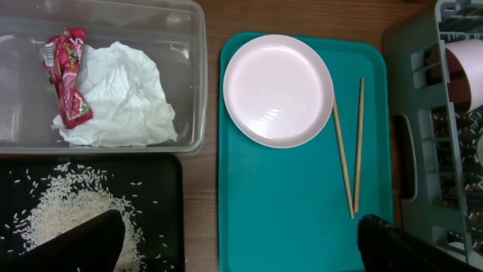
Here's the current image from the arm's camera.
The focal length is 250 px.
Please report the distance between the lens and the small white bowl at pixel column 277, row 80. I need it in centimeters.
Close to 41.5 cm.
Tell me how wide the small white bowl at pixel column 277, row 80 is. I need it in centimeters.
18.8 cm
